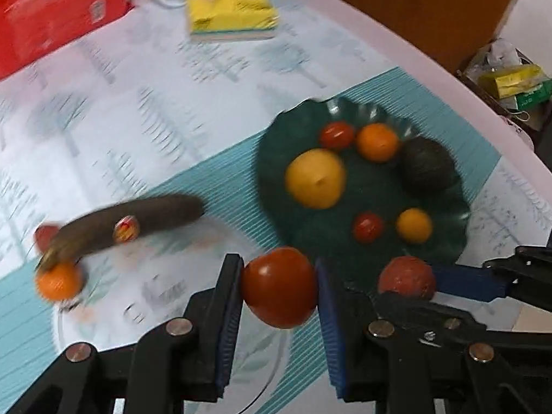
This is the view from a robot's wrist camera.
bigger irl out of the orange seen at (377,142) and the yellow tissue box seen at (235,14): the yellow tissue box
In this shot, the vertical image direction of the orange seen at (377,142) with respect to the yellow tissue box seen at (235,14) is down.
With the small red fruit seen at (368,225) as the reference, the yellow tissue box seen at (235,14) lies to the left in the picture.
Looking at the image, the small red fruit seen at (368,225) is positioned relative to the yellow tissue box seen at (235,14) in this vertical direction: down.
With the yellow tissue box seen at (235,14) as the reference, the orange seen at (377,142) lies to the right in the picture.
toward the yellow tissue box seen at (235,14), the camera-relative depth direction for the small red fruit seen at (368,225): farther
